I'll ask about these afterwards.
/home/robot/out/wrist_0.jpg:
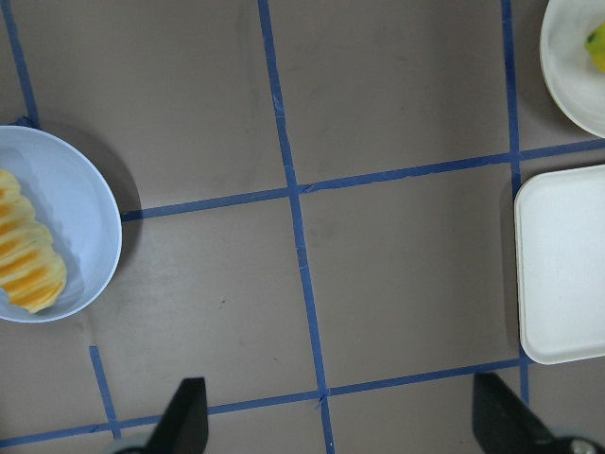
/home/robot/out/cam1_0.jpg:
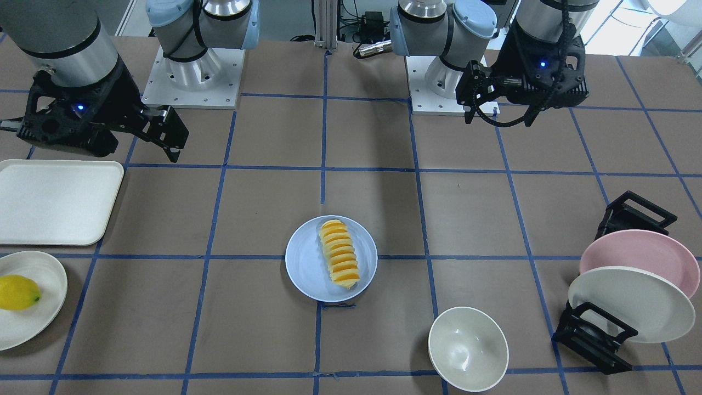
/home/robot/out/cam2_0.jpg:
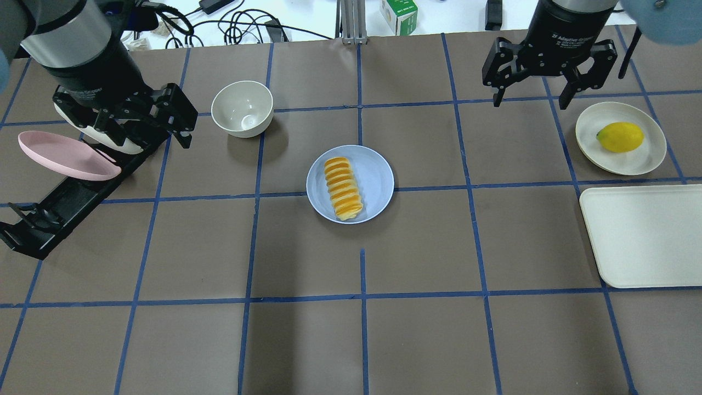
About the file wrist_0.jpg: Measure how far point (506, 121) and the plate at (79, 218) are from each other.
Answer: ~45.6 centimetres
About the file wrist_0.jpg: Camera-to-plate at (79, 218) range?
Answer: ~46.0 centimetres
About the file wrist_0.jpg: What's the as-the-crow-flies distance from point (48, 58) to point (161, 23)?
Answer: ~11.6 centimetres
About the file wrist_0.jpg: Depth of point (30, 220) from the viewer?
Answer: ~44.3 centimetres
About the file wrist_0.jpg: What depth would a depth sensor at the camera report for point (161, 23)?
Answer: ~42.5 centimetres
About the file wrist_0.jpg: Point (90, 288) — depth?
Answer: ~46.3 centimetres
